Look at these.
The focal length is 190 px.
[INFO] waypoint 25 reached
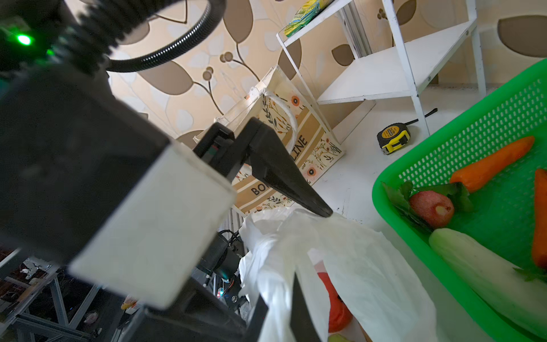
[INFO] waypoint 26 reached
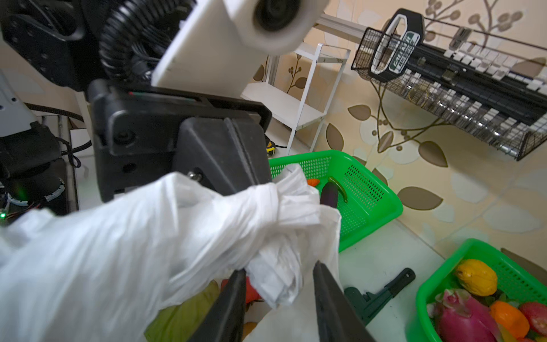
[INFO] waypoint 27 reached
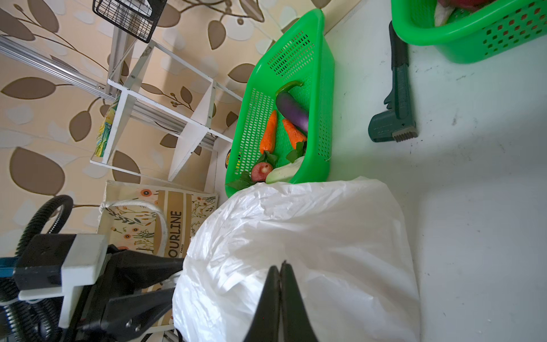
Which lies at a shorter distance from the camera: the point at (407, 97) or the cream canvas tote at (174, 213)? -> the point at (407, 97)
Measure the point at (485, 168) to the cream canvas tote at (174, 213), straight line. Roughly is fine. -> 661 mm
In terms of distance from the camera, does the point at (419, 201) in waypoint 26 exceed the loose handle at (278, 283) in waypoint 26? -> yes
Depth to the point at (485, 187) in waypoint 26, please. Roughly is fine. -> 472 mm
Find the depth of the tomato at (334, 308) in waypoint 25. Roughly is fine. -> 65 mm
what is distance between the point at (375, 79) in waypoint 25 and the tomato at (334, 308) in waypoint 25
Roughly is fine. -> 481 mm
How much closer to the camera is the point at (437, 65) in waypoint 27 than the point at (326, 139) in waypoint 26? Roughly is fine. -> 514 mm
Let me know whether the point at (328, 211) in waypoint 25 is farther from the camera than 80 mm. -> yes
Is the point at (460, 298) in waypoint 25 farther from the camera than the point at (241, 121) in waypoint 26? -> yes
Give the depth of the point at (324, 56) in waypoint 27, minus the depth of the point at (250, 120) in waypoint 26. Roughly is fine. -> 256 mm
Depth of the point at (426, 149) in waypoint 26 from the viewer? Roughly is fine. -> 545 mm
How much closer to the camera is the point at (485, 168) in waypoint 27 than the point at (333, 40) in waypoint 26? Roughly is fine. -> 476 mm
